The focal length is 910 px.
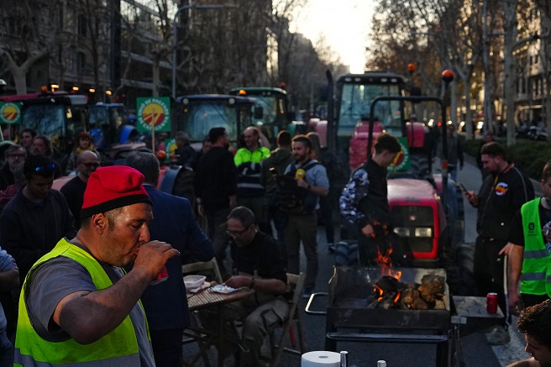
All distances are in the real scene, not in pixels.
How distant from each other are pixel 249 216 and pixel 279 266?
0.51 meters

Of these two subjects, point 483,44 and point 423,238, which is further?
point 483,44

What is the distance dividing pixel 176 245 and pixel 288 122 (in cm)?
2152

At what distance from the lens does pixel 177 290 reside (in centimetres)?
573

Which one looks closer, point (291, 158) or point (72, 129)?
point (291, 158)

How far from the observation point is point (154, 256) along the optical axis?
10.6 ft

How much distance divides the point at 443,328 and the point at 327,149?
34.1 feet

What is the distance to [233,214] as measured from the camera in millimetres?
7910

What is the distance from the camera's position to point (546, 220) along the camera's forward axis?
21.6ft

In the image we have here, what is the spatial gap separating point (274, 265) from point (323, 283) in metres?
4.17

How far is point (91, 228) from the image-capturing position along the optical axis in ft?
11.3

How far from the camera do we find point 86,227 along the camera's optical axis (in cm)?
344

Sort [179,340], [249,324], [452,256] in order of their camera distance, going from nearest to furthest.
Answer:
[179,340], [249,324], [452,256]

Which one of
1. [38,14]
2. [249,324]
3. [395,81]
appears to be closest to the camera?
[249,324]

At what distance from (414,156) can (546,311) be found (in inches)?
532

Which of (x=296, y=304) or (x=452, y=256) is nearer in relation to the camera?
(x=296, y=304)

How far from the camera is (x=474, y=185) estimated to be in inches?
1099

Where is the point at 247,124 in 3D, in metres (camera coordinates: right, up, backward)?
(-0.65, 1.37, -21.31)

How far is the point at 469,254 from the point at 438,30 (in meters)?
46.2

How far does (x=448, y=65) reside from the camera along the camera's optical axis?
166 feet

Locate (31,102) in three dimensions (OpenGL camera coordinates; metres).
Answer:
(-5.92, 1.97, -22.72)

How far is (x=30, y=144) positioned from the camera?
48.5 feet

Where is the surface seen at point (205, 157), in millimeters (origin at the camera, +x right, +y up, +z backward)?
(-909, 340, -11979)
